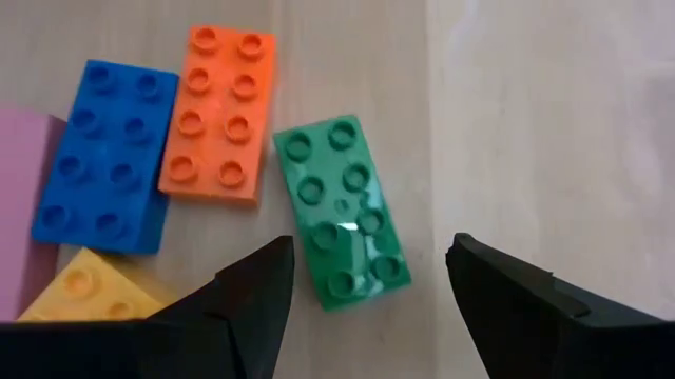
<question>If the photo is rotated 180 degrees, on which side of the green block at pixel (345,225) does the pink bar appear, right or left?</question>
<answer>Right.</answer>
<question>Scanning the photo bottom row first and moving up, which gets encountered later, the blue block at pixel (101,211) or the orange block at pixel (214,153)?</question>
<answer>The orange block.</answer>
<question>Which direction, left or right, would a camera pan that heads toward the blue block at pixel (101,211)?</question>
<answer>Left.</answer>
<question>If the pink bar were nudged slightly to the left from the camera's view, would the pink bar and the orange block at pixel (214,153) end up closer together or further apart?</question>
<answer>Further apart.</answer>
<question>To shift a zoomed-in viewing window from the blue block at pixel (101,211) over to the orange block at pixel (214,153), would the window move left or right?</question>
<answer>Right.</answer>
